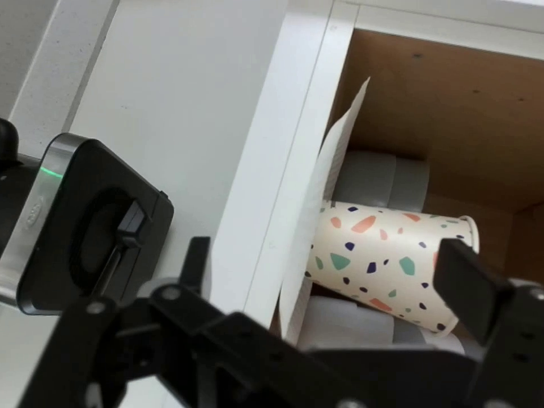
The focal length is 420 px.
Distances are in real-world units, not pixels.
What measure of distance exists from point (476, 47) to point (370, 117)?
13.7 cm

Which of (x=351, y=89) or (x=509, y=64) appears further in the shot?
(x=351, y=89)

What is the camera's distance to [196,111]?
0.677 metres

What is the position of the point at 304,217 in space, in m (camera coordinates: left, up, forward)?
(-0.020, -0.008, 0.265)

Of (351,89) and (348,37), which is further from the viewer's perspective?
(351,89)

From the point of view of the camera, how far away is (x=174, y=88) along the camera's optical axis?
688 mm

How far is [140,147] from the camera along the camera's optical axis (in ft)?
2.202

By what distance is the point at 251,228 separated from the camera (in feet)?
0.889

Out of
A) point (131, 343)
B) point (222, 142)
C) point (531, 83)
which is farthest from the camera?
point (222, 142)

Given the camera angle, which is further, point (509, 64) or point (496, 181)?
point (496, 181)

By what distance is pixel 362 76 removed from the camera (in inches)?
13.51

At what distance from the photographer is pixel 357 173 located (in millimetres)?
432

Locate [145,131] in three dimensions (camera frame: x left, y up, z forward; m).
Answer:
(0.210, 0.121, 0.676)

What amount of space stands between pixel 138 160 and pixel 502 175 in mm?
509

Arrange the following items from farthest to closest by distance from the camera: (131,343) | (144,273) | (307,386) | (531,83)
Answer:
(144,273)
(531,83)
(131,343)
(307,386)

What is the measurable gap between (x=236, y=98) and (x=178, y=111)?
99 mm

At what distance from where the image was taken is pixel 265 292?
0.263 meters

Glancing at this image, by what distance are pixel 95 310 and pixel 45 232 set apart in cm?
29.3

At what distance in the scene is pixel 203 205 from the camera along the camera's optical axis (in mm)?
643

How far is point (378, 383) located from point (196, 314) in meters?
0.045

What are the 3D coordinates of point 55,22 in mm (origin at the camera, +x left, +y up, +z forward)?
(386, 322, 717)

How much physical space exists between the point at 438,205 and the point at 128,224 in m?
0.410

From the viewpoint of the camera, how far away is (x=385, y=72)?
329 millimetres
